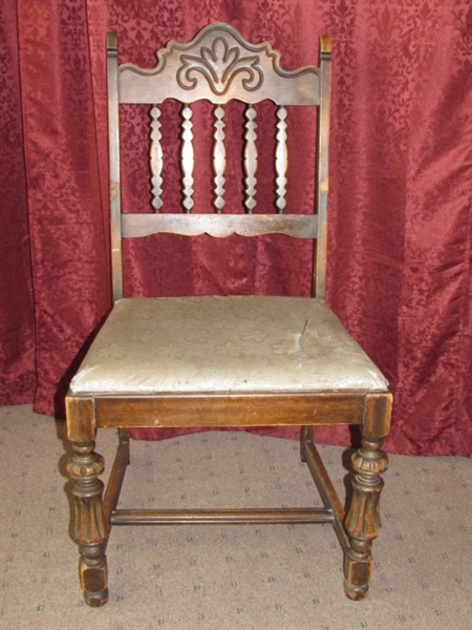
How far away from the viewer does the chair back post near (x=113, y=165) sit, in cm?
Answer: Around 192.5 cm.
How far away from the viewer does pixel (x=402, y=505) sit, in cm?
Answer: Around 203.9 cm.
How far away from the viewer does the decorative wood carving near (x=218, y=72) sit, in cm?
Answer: Around 191.4 cm.
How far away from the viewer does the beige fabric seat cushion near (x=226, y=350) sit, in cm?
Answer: Around 168.4 cm.
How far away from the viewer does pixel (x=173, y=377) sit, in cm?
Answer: Around 162.4 cm.
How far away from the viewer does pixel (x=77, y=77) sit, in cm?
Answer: Around 212.7 cm.
